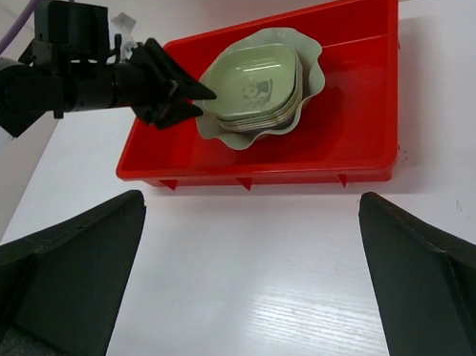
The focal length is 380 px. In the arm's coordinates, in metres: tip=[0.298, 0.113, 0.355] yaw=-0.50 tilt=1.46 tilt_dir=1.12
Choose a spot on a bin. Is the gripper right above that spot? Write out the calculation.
Bin: pixel (352, 116)
Where the gripper would land: (398, 323)
Error right in the image ≈ -0.014 m
Error up in the image ≈ 0.281 m
Image right, in the arm's axes = (cos(yaw), sin(yaw)) = (cos(-0.50), sin(-0.50)) = (0.878, -0.479)
Image up, in the arm's axes = (-sin(yaw), cos(yaw)) = (0.479, 0.878)
Move = error right × image right + error up × image up = -0.014 × (0.878, -0.479) + 0.281 × (0.479, 0.878) = (0.122, 0.253) m
Target = tip + move = (0.298, 0.113) + (0.122, 0.253) = (0.420, 0.366) m
Distance to move = √(0.122² + 0.253²) = 0.281 m
Lined up (within 0.02 m)? 0.281 ≥ 0.02, so no
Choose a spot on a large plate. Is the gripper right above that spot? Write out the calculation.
Large plate: pixel (309, 69)
Where the gripper would land: (398, 323)
Error right in the image ≈ -0.056 m
Error up in the image ≈ 0.344 m
Image right, in the arm's axes = (cos(yaw), sin(yaw)) = (cos(-0.50), sin(-0.50)) = (0.878, -0.479)
Image up, in the arm's axes = (-sin(yaw), cos(yaw)) = (0.479, 0.878)
Move = error right × image right + error up × image up = -0.056 × (0.878, -0.479) + 0.344 × (0.479, 0.878) = (0.116, 0.329) m
Target = tip + move = (0.298, 0.113) + (0.116, 0.329) = (0.414, 0.442) m
Distance to move = √(0.116² + 0.329²) = 0.349 m
Lined up (within 0.02 m)? 0.349 ≥ 0.02, so no
